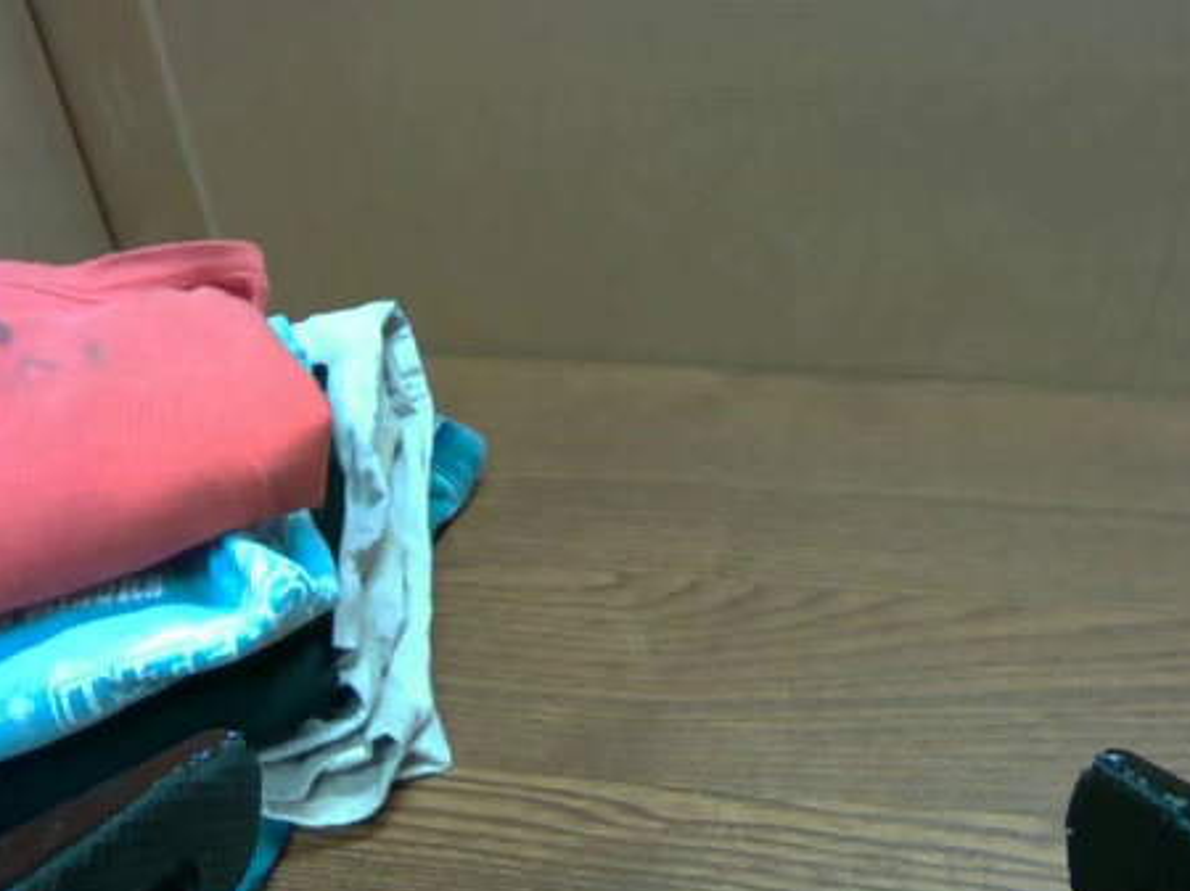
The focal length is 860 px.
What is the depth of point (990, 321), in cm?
58.1
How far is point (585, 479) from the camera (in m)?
0.48
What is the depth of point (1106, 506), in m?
0.46
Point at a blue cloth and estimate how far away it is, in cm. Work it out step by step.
Location: (43, 670)
Edges: (48, 604), (91, 723)
Apparent span = sqrt((91 - 48)^2 + (723 - 604)^2) = 127 px
Actual span: about 3.4 cm
Distance = focal length * actual span / apparent span = 860 * 3.4 / 127 = 23.0 cm
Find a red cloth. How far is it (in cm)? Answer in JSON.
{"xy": [78, 408], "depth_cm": 22.4}
